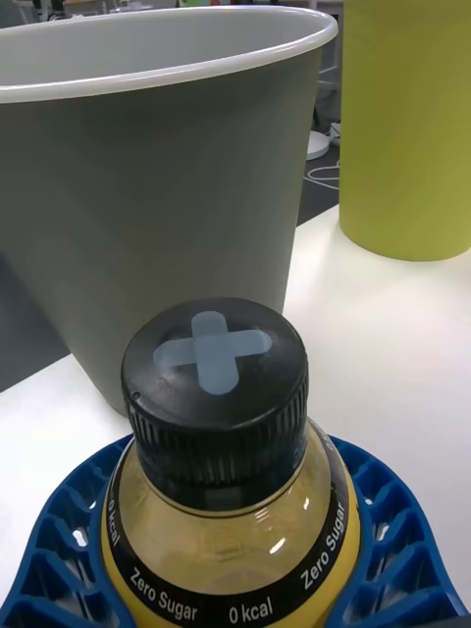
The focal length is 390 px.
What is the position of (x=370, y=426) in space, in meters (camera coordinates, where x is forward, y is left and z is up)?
(0.275, -0.098, -0.079)

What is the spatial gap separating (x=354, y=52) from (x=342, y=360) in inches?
10.32

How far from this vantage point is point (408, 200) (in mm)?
369

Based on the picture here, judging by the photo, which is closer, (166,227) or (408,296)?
(166,227)

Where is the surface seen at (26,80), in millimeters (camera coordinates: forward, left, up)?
(244, 132, 150)

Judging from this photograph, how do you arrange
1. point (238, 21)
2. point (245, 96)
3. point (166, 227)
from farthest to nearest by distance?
point (238, 21), point (166, 227), point (245, 96)

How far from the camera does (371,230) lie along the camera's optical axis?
16.28 inches

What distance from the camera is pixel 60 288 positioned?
18.2 centimetres

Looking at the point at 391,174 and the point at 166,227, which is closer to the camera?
the point at 166,227

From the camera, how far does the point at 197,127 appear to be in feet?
0.424

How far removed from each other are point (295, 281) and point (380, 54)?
20.4cm

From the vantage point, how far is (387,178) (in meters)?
0.365

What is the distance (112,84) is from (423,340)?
309mm

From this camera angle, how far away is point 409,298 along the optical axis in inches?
14.58

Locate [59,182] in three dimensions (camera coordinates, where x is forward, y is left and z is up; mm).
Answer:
(133, 61, 47)

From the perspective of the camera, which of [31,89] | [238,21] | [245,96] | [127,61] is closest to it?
[31,89]

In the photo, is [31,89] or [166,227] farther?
[166,227]

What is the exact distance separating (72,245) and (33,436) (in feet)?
0.648

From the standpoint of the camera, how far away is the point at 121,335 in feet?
0.667

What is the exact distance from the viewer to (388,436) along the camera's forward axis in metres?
0.268

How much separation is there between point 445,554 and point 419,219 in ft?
0.949

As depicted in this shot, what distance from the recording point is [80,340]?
0.718 feet

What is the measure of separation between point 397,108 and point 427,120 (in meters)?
0.026
